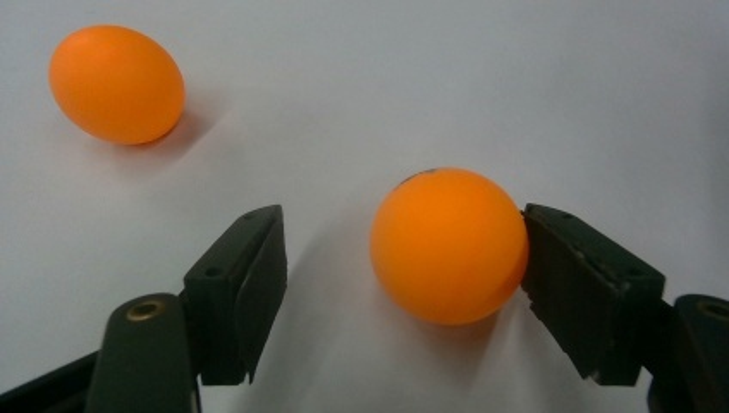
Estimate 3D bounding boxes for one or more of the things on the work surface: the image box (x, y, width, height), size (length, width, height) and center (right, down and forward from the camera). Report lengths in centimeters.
- orange ball: [370, 169, 158, 156], [3.6, 3.1, 3.9], [2.0, 1.4, 9.7] cm

